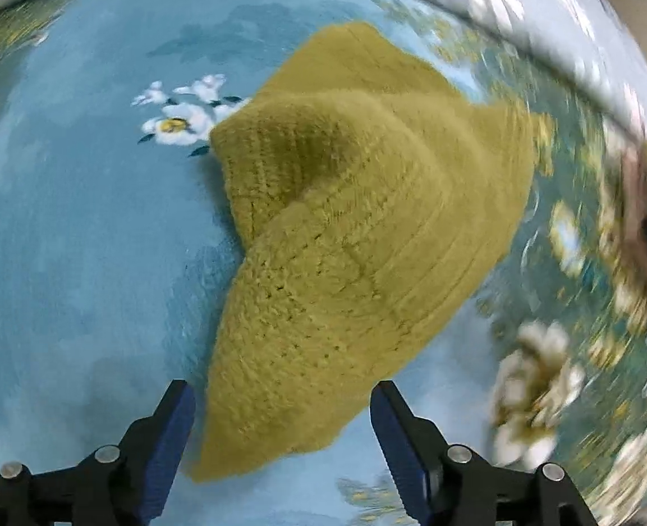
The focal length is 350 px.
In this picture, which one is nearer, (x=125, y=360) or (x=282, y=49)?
(x=125, y=360)

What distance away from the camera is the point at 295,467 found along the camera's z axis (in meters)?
0.244

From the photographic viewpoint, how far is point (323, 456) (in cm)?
25.1

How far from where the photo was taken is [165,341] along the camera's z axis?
24.1 cm

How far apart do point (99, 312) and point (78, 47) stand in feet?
1.034

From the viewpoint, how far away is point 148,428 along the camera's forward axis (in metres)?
0.071

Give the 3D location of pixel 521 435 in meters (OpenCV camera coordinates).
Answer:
(0.224, 0.178, 0.298)

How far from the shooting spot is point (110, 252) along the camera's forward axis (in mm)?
242

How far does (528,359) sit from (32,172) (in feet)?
1.773

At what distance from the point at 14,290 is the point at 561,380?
1.913 feet

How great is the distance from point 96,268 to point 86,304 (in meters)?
0.031

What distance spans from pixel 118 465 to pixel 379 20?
474 mm

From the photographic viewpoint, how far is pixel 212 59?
29.4 centimetres

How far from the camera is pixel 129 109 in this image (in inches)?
10.50

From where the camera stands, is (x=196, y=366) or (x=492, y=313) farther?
(x=492, y=313)

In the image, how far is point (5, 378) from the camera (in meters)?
0.195

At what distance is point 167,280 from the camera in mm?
249

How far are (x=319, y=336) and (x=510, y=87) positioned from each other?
1.426ft

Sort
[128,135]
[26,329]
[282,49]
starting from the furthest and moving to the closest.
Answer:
[282,49]
[128,135]
[26,329]

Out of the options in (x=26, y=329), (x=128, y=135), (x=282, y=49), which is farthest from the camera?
(x=282, y=49)

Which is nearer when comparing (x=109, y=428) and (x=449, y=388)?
(x=109, y=428)

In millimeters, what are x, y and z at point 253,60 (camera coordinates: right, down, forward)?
(-64, -207, 303)

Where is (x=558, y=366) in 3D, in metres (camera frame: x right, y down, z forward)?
(0.282, 0.110, 0.324)
